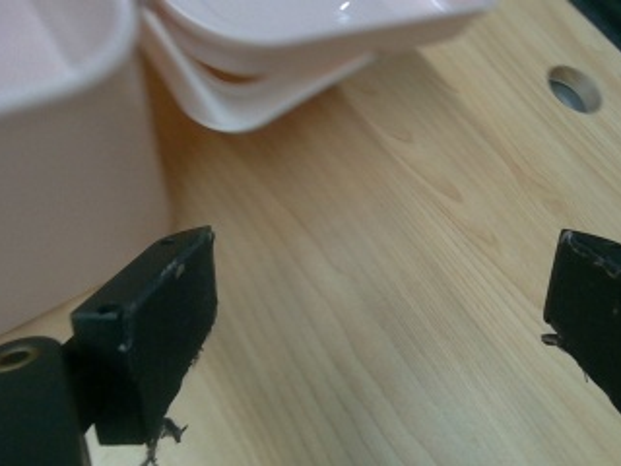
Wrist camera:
depth of the surface at (334, 325) (centimetres): 21.7
depth reading for the surface at (420, 301) (centimetres): 23.0
the surface at (503, 204) camera range (centimetres): 26.7
sensor-to-surface at (365, 290) distance (centimetres): 22.7
proximity winner the surface at (259, 397) vs the surface at (573, 117): surface at (259, 397)
depth of the surface at (400, 412) (centimetres): 20.5
